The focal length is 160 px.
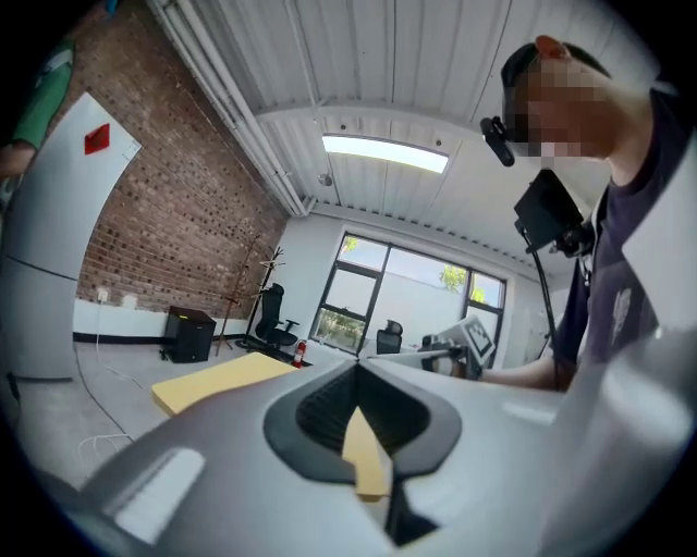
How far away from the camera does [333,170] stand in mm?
2084

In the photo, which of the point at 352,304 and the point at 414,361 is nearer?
the point at 414,361

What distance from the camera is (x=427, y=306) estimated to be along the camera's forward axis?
2.69 meters

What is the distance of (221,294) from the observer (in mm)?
1957

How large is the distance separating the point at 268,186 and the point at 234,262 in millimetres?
1301

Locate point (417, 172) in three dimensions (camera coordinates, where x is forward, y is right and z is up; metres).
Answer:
(1.714, 0.778, 1.275)

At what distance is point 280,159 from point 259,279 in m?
2.03

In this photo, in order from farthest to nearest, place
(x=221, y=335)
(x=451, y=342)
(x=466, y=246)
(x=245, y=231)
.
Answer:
(x=466, y=246)
(x=245, y=231)
(x=221, y=335)
(x=451, y=342)

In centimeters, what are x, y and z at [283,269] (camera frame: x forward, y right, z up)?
(282.8, -126.2, 14.5)

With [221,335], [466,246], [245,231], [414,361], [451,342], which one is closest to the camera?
[414,361]

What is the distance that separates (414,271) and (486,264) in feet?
4.39

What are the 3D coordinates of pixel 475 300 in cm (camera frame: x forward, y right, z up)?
(259.2, 223.9, -43.5)

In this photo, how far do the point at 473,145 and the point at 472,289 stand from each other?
2.42m

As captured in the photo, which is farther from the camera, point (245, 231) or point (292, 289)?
point (292, 289)

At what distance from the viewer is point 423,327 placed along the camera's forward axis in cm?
259.0

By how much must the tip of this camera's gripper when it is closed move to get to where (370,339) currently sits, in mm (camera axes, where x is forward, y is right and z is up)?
(2427, 273, -963)

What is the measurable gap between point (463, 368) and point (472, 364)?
1.3cm

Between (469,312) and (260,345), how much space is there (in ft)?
12.12

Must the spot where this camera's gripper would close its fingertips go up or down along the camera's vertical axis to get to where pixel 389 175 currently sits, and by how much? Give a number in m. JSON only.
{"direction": "up", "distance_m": 1.381}

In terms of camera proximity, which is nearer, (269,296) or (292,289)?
(269,296)

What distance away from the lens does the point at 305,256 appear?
286.0 centimetres

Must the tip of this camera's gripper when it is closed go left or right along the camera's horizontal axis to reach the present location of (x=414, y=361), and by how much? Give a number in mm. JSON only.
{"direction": "right", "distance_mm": 58}

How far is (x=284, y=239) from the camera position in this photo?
2.96m

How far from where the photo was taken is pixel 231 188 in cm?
163.6

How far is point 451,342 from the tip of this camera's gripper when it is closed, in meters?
0.16

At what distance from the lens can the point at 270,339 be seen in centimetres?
203.6

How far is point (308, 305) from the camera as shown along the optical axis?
265.8 centimetres
